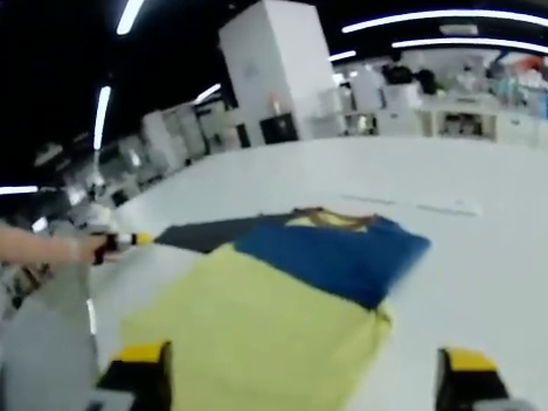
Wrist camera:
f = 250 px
<question>Which of these is closer to the viewer: point column 380, row 158 or point column 263, row 54?</question>
<answer>Point column 380, row 158.</answer>
<question>Find the depth of point column 165, row 234.</question>
<answer>About 67.4 cm.</answer>
<question>Please tell me the depth of point column 290, row 82 as seen from the camera.</question>
<answer>About 268.6 cm.</answer>
